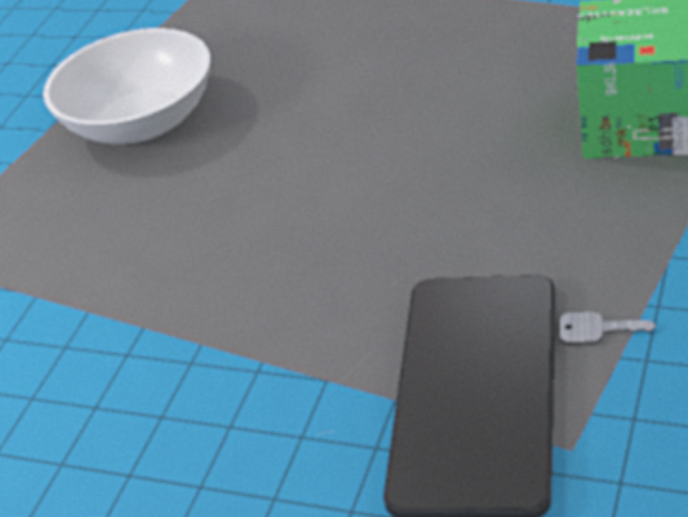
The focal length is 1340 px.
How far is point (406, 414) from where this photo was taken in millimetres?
632

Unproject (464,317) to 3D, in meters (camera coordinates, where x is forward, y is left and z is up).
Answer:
(0.675, -0.060, -0.030)

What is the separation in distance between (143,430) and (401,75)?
318mm

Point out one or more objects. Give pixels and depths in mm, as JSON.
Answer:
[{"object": "key", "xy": [595, 327], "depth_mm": 662}, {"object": "phone", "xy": [475, 401], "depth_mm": 631}, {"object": "bowl", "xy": [130, 84], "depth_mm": 901}]

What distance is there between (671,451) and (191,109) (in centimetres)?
39.0

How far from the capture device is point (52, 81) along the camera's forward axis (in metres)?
0.87

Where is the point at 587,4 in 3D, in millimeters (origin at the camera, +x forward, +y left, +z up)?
(773, -141, 146)

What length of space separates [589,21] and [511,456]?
0.28 meters

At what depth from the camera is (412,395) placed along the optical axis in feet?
2.10

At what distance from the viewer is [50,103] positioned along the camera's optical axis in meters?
0.84

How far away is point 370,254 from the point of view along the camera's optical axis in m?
0.74

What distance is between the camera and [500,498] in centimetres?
58.6

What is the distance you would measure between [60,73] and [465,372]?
0.38 m

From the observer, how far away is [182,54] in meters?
0.89

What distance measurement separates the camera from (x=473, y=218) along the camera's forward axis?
74.6 centimetres
